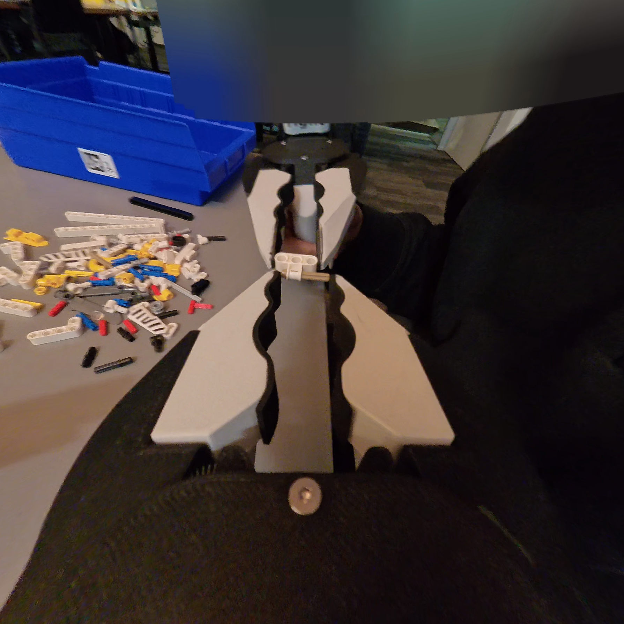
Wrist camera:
Input: Quick one: depth of the thin black rod at 161,208?
(A) 35.3 cm
(B) 12.9 cm
(C) 21.4 cm
Output: (A) 35.3 cm
Input: I want to know how far the tan axle pin at 316,276 is from the camera.
(A) 9.4 cm
(B) 15.0 cm
(C) 24.1 cm
Output: (B) 15.0 cm
Input: How far back from the lens is the blue bin at 94,133?
(A) 32.3 cm
(B) 108.7 cm
(C) 59.2 cm
(D) 17.6 cm
Output: (A) 32.3 cm
Input: The dark sleeve at 518,258 — depth?
(A) 50.8 cm
(B) 13.1 cm
(C) 20.6 cm
(D) 32.3 cm
Output: (C) 20.6 cm
